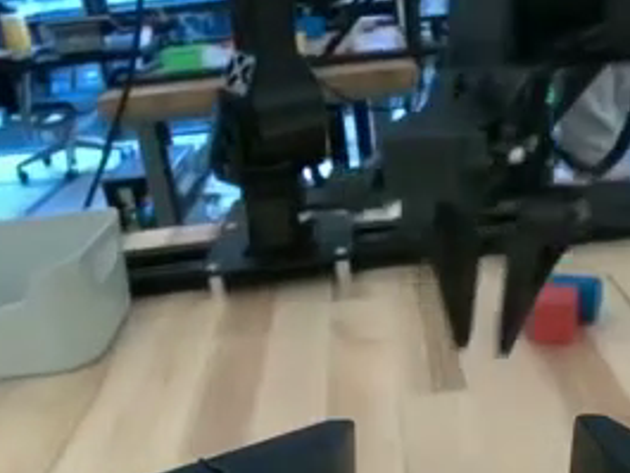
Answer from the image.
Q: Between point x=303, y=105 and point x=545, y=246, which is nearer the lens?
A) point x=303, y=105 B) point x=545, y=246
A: B
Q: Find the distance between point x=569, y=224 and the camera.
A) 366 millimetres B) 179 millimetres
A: A
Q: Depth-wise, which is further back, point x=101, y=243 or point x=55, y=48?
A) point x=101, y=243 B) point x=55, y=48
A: B
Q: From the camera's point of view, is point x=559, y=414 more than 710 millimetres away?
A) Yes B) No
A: B
